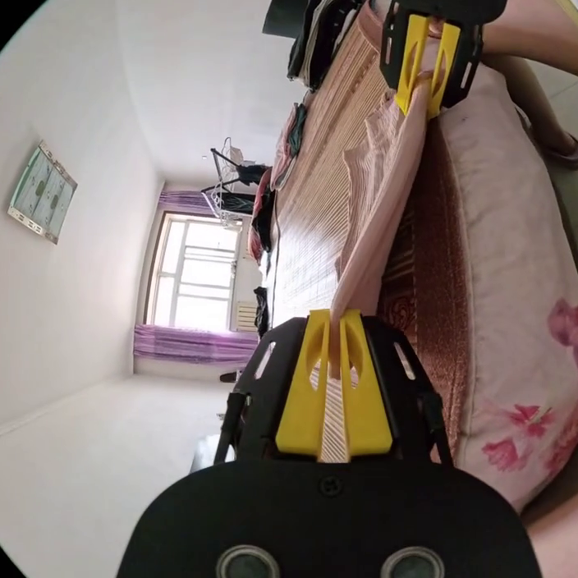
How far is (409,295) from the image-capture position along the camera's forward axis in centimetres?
30.9

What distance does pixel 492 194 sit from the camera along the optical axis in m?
0.193

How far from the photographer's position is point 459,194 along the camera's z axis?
234 mm

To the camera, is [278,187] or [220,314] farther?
[220,314]

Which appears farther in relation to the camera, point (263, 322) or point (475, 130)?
point (263, 322)

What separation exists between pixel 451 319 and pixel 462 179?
187 millimetres

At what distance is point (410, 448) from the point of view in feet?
0.168

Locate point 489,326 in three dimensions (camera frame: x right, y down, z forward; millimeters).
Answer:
(212, 36, 185)

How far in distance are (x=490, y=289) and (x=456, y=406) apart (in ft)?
0.461

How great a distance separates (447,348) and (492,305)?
74mm

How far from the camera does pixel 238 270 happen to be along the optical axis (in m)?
5.127

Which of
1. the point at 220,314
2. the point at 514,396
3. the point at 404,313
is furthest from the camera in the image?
the point at 220,314

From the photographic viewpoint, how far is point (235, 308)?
5147 mm

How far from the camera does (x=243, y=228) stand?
5.075 meters

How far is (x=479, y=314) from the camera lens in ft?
0.647

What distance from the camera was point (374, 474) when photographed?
0.140ft

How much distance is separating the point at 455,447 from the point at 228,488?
0.273 m

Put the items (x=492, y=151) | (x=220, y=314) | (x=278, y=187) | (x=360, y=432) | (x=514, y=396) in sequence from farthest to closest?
1. (x=220, y=314)
2. (x=278, y=187)
3. (x=492, y=151)
4. (x=514, y=396)
5. (x=360, y=432)

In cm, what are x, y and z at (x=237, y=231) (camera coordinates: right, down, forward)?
(-116.9, -129.7, 515.2)

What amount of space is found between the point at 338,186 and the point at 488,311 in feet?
1.799

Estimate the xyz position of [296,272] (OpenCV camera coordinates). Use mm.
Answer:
(34, -73, 1050)

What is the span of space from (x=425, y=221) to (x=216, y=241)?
5.286m

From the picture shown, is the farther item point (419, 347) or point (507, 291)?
point (419, 347)
